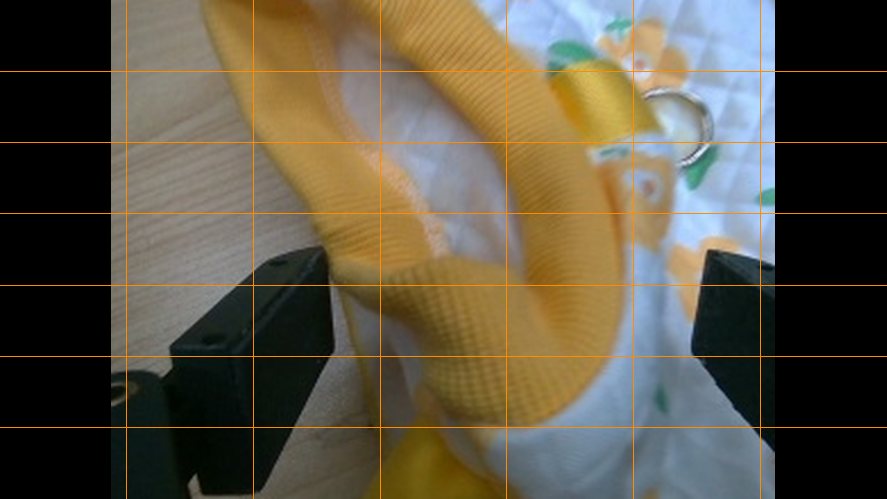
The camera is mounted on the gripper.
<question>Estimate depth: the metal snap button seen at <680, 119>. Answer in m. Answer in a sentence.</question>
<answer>That's 0.134 meters.</answer>
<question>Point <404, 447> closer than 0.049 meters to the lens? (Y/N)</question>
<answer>N</answer>
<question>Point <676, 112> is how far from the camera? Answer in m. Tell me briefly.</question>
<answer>Somewhere near 0.135 meters.</answer>
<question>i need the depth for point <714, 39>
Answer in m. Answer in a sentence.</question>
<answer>It's 0.136 meters away.</answer>
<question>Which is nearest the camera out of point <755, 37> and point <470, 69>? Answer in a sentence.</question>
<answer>Point <470, 69> sits closer.</answer>
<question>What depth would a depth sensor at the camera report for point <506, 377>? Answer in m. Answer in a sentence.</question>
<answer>Its depth is about 0.075 meters.</answer>
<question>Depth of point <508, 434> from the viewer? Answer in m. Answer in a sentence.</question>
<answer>That's 0.075 meters.</answer>
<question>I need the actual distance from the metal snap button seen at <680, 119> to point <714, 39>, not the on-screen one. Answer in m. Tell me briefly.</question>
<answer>Close to 0.026 meters.</answer>
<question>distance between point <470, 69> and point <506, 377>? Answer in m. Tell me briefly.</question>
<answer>approx 0.064 meters</answer>
